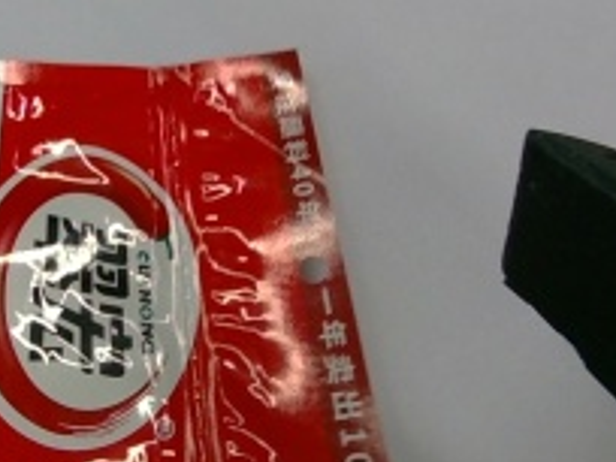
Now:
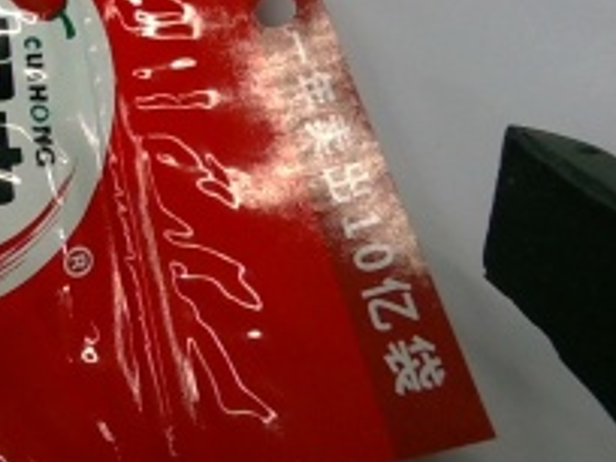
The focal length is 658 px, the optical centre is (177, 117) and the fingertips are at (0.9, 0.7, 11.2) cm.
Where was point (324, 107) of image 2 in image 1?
[338, 348]
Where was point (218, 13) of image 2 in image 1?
[274, 263]
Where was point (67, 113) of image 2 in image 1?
[165, 316]
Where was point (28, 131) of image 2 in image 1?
[137, 325]
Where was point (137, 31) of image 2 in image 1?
[218, 265]
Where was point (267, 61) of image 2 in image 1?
[303, 306]
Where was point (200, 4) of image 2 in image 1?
[263, 254]
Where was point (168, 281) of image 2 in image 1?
[223, 455]
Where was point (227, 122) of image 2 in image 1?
[273, 344]
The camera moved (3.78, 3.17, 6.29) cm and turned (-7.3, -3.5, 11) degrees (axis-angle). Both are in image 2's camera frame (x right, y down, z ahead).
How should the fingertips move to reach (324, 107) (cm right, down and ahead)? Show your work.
In image 1: (338, 348)
Lens distortion: small
Corrected for the turn = (338, 348) rotated by (7.3, 3.5, -11) degrees = (408, 223)
Shift in y = 223 − 107 = 116 px
Pixels from centre = 223 − 117 = 106 px
Depth = (focal length × move down − pixels from centre × move ahead) ÷ shift = (658 × 3.17 − 106 × 6.29) ÷ 116 = (2085.86 − 666.74) ÷ 116 = 1419.12 ÷ 116 = 12.2 cm
Right of the camera = (x − centre x) × depth ÷ focal length = (324 − 177) × 12.2 ÷ 658 = 2.7 cm
Down from the camera = (y − centre y) × depth ÷ focal length = (107 − 117) × 12.2 ÷ 658 = -0.2 cm
From the fingertips = (right, down, depth) − fingertips = (2.7, -0.2, 12.2) − (0.9, 0.7, 11.2) = (1.8, -0.9, 1.0) cm
Between the fingers? maybe
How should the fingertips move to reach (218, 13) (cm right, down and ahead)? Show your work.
In image 1: (274, 263)
Lens distortion: small
Corrected for the turn = (274, 263) rotated by (7.3, 3.5, -11) degrees = (331, 154)
Shift in y = 154 − 13 = 141 px
Pixels from centre = 154 − 117 = 37 px
Depth = (focal length × move down − pixels from centre × move ahead) ÷ shift = (658 × 3.17 − 37 × 6.29) ÷ 141 = (2085.86 − 232.73) ÷ 141 = 1853.13 ÷ 141 = 13.1 cm
Right of the camera = (x − centre x) × depth ÷ focal length = (218 − 177) × 13.1 ÷ 658 = 0.8 cm
Down from the camera = (y − centre y) × depth ÷ focal length = (13 − 117) × 13.1 ÷ 658 = -2.1 cm
From the fingertips = (right, down, depth) − fingertips = (0.8, -2.1, 13.1) − (0.9, 0.7, 11.2) = (-0.1, -2.8, 1.9) cm
Between the fingers? no
